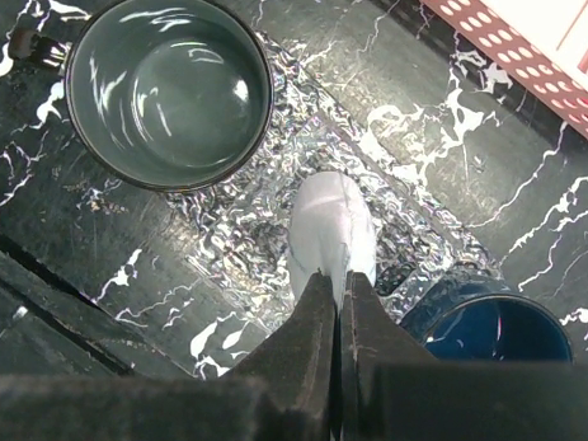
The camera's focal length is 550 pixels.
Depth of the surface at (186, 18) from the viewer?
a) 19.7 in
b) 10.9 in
b) 10.9 in
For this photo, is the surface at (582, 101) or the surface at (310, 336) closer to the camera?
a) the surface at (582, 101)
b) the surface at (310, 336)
b) the surface at (310, 336)
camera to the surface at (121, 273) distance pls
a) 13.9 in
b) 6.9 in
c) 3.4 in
a) 13.9 in
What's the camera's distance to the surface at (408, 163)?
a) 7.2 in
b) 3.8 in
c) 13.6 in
c) 13.6 in
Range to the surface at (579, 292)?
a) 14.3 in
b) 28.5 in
a) 14.3 in
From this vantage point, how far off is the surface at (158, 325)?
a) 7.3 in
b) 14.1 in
b) 14.1 in
